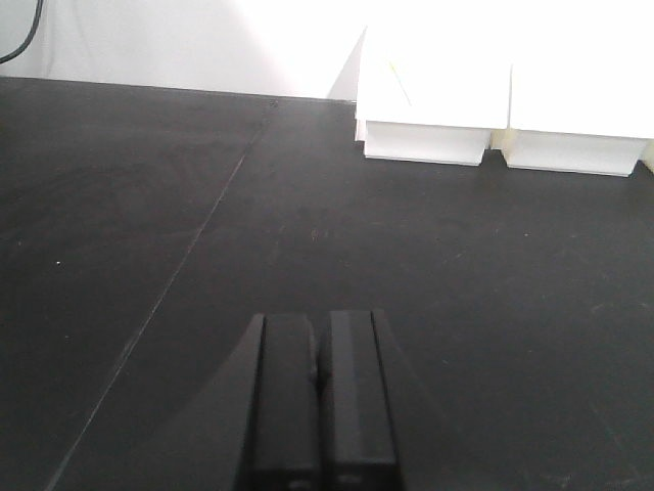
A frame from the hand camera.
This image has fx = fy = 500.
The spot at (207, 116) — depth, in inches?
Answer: Roughly 26.6 in from the viewpoint.
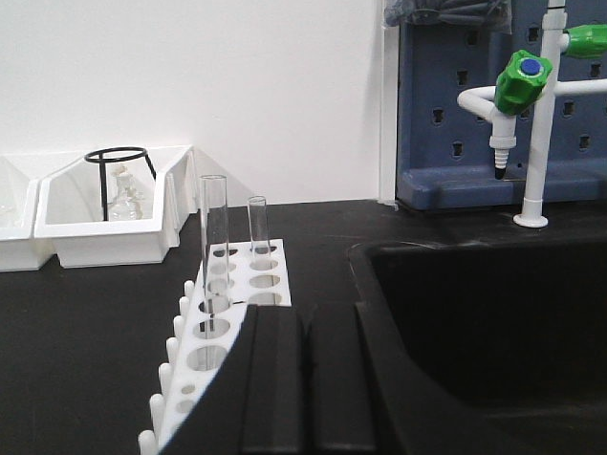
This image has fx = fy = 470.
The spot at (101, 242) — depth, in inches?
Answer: Roughly 23.6 in from the viewpoint.
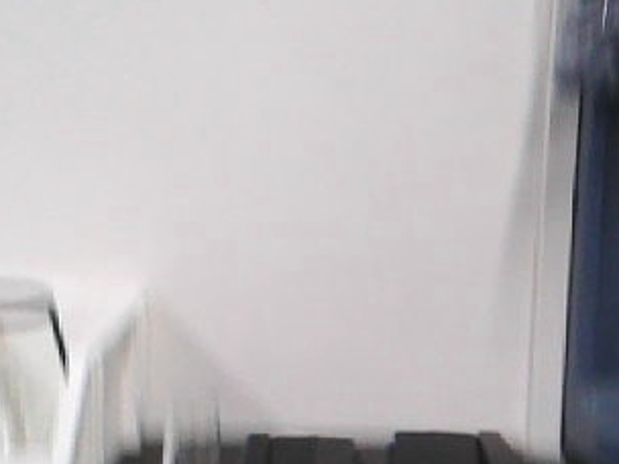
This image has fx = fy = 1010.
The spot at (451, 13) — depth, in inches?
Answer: Roughly 30.7 in from the viewpoint.
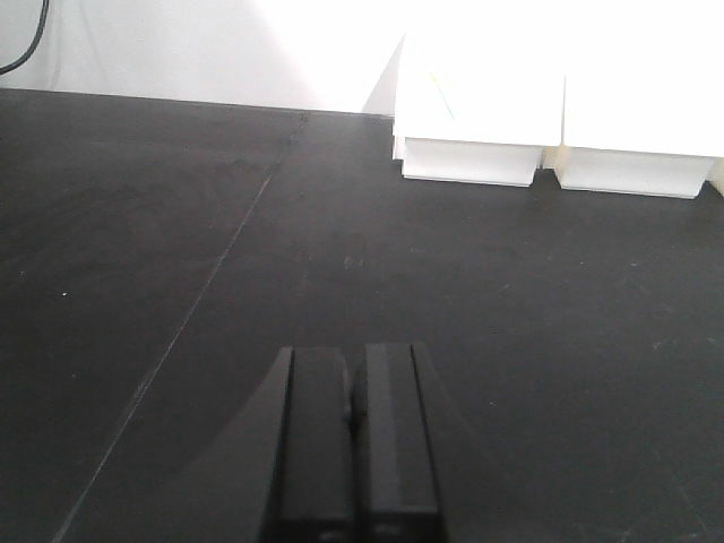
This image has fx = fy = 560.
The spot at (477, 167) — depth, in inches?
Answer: Roughly 21.9 in from the viewpoint.
